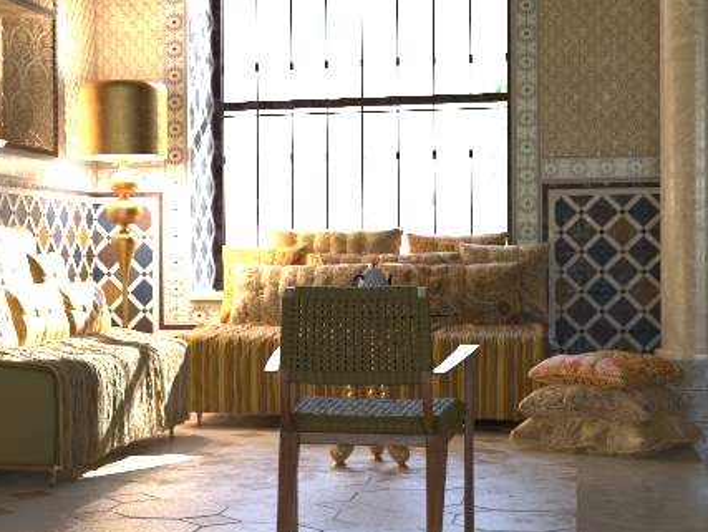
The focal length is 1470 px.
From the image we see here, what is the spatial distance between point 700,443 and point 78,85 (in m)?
5.90

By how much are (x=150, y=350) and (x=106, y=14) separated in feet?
13.8

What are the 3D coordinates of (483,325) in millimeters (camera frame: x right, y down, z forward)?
(1009, 473, 11759)

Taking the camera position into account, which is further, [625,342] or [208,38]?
[208,38]

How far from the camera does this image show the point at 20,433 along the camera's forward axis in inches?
328

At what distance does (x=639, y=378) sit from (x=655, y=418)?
0.36 m

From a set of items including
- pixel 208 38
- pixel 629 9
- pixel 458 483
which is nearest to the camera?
pixel 458 483

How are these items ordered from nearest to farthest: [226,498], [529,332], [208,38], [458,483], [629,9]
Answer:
[226,498] < [458,483] < [529,332] < [629,9] < [208,38]

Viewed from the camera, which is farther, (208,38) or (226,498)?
(208,38)

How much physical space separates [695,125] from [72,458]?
220 inches

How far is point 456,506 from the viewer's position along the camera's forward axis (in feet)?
25.9

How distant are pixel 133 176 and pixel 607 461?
4.71 m

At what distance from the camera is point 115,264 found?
42.8 ft

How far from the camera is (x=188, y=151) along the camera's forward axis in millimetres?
12939

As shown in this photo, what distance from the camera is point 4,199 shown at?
1089 cm

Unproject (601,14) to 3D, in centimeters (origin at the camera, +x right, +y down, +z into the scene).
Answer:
(202, -208, 1242)

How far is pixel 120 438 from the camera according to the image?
931 centimetres

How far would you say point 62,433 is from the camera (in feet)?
27.2

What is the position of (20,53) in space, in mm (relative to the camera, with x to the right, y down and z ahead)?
(-2690, -1717, 11681)

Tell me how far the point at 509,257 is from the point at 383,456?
9.09 ft

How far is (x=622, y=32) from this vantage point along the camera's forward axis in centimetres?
1240

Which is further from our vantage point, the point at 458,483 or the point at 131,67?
the point at 131,67

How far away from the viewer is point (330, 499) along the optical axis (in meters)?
8.07
